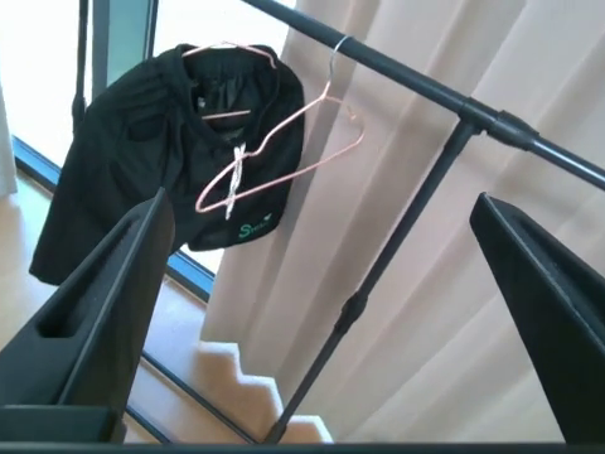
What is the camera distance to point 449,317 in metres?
0.920

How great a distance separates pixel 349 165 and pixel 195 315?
3.147 feet

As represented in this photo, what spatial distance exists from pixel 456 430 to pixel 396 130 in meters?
0.774

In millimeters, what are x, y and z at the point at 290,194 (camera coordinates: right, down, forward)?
(-29, -79, 1001)

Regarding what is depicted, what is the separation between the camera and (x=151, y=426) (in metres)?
1.209

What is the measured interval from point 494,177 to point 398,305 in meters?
0.408

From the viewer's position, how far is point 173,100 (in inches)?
25.57

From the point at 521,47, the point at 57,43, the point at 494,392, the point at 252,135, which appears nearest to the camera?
the point at 521,47

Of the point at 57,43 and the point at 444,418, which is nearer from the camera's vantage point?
the point at 444,418

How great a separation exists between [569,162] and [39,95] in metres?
1.837

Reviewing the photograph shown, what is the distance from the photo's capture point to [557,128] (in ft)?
2.239

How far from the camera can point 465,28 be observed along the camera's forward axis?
2.225ft

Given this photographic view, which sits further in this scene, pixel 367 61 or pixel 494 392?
pixel 494 392

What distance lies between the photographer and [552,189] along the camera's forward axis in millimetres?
703

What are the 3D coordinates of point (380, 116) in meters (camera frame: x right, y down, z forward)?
(0.152, -0.217, 0.807)

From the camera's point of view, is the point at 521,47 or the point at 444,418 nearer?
the point at 521,47

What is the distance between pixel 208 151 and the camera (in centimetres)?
70.4

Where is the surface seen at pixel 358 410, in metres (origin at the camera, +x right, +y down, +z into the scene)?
(0.167, 0.546, 1.220)

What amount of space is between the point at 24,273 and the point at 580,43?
66.77 inches

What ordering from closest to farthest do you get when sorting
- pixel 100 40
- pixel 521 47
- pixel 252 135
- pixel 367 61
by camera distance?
pixel 367 61
pixel 521 47
pixel 252 135
pixel 100 40

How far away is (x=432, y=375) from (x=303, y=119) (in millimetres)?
699

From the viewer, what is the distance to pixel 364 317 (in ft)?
3.494

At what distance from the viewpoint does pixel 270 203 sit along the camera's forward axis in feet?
2.856
